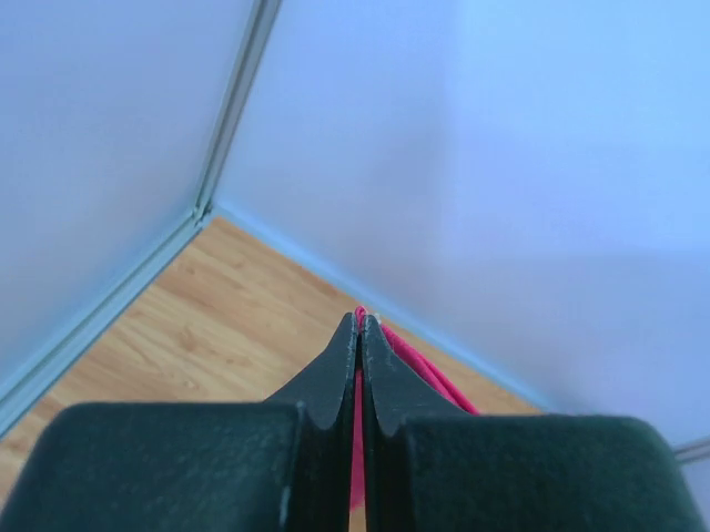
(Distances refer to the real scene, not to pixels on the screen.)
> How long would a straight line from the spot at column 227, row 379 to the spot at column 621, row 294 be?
27.4 inches.
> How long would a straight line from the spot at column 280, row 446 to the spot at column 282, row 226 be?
34.3 inches.
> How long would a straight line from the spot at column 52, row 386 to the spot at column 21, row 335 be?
3.1 inches.
